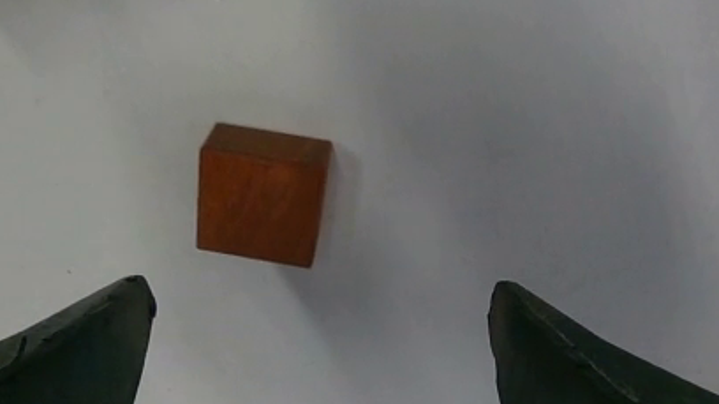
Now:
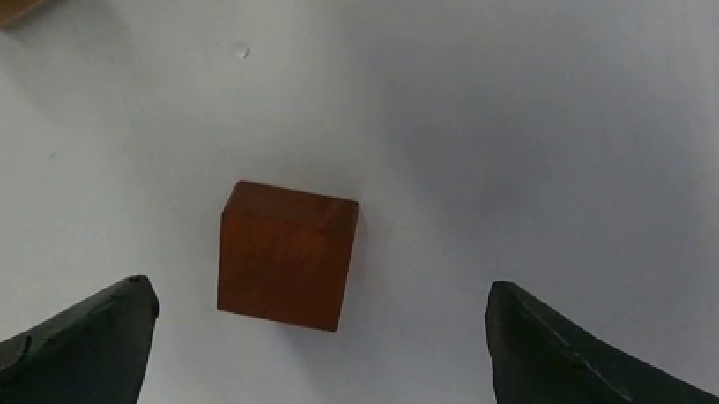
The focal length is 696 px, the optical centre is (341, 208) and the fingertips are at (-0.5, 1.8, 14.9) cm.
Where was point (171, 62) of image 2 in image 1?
[150, 4]
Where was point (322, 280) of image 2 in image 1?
[296, 216]
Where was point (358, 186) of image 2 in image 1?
[331, 126]
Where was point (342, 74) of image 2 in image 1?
[314, 17]
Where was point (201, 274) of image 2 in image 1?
[181, 215]
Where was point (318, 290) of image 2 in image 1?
[292, 226]
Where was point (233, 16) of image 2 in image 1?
out of view
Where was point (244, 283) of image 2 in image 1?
[221, 220]
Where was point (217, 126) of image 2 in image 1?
[195, 67]
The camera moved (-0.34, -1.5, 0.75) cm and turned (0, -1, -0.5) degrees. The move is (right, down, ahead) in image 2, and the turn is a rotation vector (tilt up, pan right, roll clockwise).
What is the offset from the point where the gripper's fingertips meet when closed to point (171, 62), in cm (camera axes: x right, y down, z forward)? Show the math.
In image 1: (150, 4)
Lens distortion: small
Without the rotation = (150, 4) rotated by (0, 1, 0.5) degrees = (165, 3)
Shift in y = 3 - 62 = -59 px
Pixels from centre = 3 - 208 = -205 px
Depth = (focal length * move down - pixels from centre * move ahead) / shift = (696 * (-1.5) - (-205) * 0.75) / (-59) = (-1044 - (-153.75)) / (-59) = -890.25 / (-59) = 15.1 cm
Right of the camera = (x - centre x) * depth / focal length = (171 - 341) * 15.1 / 696 = -3.7 cm
Down from the camera = (y - centre y) * depth / focal length = (62 - 208) * 15.1 / 696 = -3.2 cm
Offset = (right, down, depth) - fingertips = (-3.7, -3.2, 15.1) - (-0.5, 1.8, 14.9) = (-3.2, -5.0, 0.2) cm
Between the fingers? no
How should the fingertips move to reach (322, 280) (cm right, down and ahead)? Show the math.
In image 1: (296, 216)
Lens distortion: small
Without the rotation = (296, 216) rotated by (0, 1, 0.5) degrees = (308, 216)
Shift in y = 216 - 280 = -64 px
Pixels from centre = 216 - 208 = 8 px
Depth = (focal length * move down - pixels from centre * move ahead) / shift = (696 * (-1.5) - 8 * 0.75) / (-64) = (-1044 - 6) / (-64) = -1050 / (-64) = 16.4 cm
Right of the camera = (x - centre x) * depth / focal length = (322 - 341) * 16.4 / 696 = -0.4 cm
Down from the camera = (y - centre y) * depth / focal length = (280 - 208) * 16.4 / 696 = 1.7 cm
Offset = (right, down, depth) - fingertips = (-0.4, 1.7, 16.4) - (-0.5, 1.8, 14.9) = (0.1, -0.1, 1.5) cm
Between the fingers? maybe
